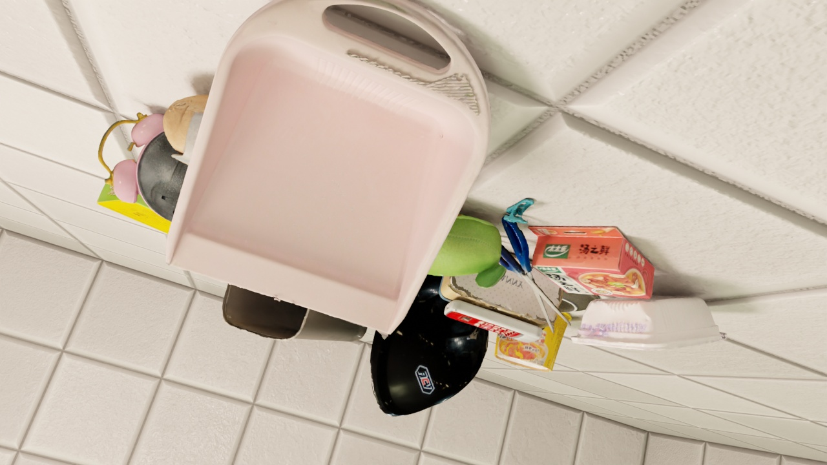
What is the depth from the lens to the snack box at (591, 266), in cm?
71.6
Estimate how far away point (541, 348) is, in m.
1.060
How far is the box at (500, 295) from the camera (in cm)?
84.6
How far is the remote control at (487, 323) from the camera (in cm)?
83.5
